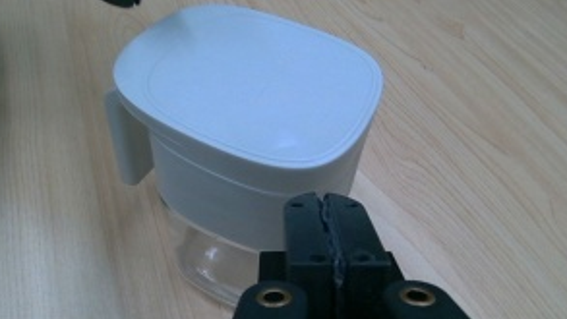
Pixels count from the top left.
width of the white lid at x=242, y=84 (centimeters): 8.5
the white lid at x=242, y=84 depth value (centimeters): 14.0
